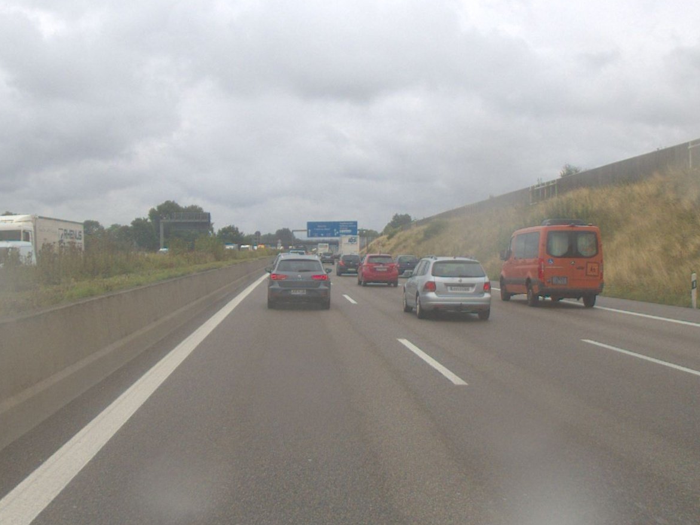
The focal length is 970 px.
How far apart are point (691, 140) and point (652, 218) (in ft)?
32.2

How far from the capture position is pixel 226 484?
6.40 meters

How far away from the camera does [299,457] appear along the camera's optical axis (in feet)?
24.2

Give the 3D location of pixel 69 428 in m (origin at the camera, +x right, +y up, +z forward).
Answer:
(-2.41, -1.36, 8.22)

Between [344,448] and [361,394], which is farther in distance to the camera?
[361,394]

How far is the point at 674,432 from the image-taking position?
864cm

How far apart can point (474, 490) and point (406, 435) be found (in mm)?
1958

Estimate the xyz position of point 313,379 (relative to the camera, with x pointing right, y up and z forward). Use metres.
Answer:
(-0.45, -1.35, 11.70)

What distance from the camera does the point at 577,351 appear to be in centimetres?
1567

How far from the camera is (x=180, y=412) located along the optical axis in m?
9.24

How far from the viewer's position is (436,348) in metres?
16.0

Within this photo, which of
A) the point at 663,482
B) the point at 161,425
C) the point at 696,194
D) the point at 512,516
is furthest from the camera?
the point at 696,194

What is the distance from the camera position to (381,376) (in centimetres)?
1214

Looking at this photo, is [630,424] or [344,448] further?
[630,424]

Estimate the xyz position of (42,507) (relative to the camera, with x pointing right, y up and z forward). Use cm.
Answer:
(-183, -139, 569)

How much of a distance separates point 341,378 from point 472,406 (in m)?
2.36

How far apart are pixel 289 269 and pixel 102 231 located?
15.8ft

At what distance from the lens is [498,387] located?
11321 millimetres

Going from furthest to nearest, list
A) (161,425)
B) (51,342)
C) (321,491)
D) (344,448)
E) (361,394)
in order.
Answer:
(361,394), (51,342), (161,425), (344,448), (321,491)

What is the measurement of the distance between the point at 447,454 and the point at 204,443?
197 cm

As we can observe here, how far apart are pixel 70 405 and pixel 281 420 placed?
213 centimetres

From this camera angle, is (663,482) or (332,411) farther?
(332,411)

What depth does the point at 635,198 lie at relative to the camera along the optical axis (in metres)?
62.8
